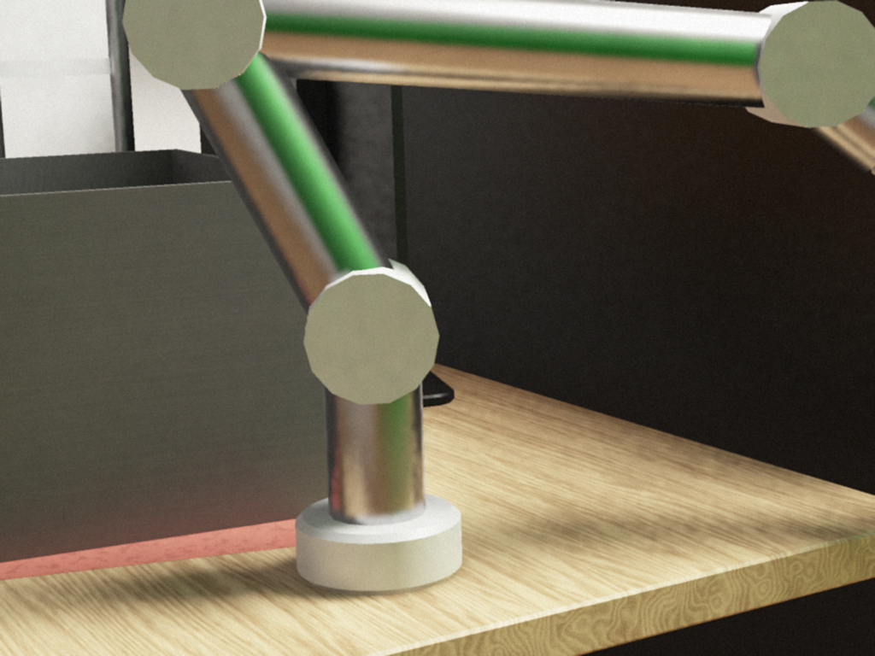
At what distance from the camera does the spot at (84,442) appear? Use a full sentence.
Seen from the camera, the spot at (84,442) lies at a depth of 95.6 cm.

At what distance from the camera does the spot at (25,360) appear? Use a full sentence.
Seen from the camera, the spot at (25,360) lies at a depth of 93.5 cm.

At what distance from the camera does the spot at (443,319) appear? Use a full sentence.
Seen from the camera, the spot at (443,319) lies at a depth of 175.4 cm.

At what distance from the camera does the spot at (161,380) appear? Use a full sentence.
Seen from the camera, the spot at (161,380) lies at a depth of 96.9 cm.

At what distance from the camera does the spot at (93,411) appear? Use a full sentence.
Seen from the camera, the spot at (93,411) lies at a depth of 95.5 cm.

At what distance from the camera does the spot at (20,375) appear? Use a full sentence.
Seen from the camera, the spot at (20,375) lies at a depth of 93.5 cm.

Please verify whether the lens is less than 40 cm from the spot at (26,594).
no

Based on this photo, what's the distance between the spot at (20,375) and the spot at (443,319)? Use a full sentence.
The distance of the spot at (20,375) from the spot at (443,319) is about 85.8 cm.

